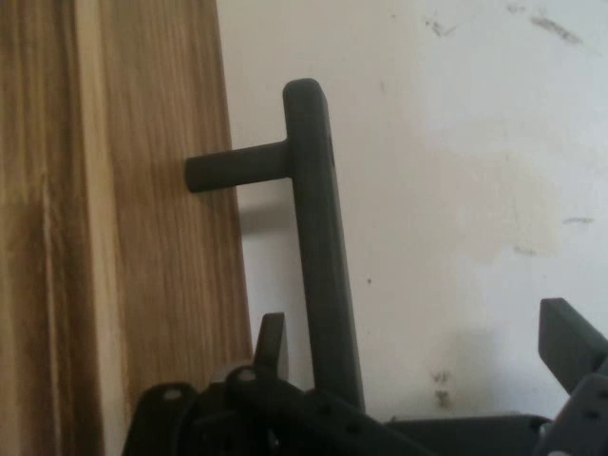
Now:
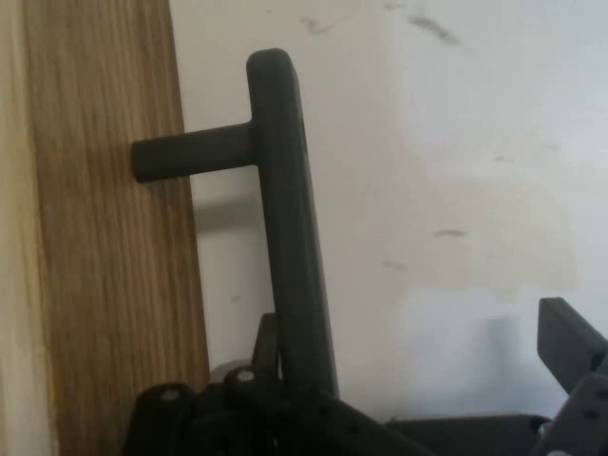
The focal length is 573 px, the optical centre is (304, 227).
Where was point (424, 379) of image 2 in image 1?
hidden
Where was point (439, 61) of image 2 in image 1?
[566, 57]
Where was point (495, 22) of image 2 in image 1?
out of view
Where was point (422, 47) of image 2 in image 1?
[549, 44]
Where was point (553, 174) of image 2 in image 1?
out of view
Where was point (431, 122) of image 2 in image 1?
[559, 114]
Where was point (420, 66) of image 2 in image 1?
[547, 62]
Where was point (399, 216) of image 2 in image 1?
[528, 204]
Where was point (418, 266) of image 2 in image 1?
[548, 251]
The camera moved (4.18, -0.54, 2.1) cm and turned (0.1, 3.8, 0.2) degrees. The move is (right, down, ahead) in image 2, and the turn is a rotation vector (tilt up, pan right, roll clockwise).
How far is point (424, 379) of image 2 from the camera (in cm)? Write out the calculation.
Same point in image 1: hidden, so can't triangulate
Estimated depth ≈ 22.8 cm
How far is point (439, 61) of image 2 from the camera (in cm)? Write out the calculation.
Same point in image 1: (566, 57)
Lens distortion: small
With the camera's turn undone = (566, 57) rotated by (-0.1, -3.8, -0.2) degrees = (521, 62)
Parallax in x = 521 - 439 = 82 px
Pixels from centre = 521 - 304 = 217 px
Depth = (focal length × move right - pixels from centre × move ahead) / parallax = (573 × 4.18 - 217 × 2.1) / 82 = (2395.14 - 455.7) / 82 = 1939.44 / 82 = 23.7 cm
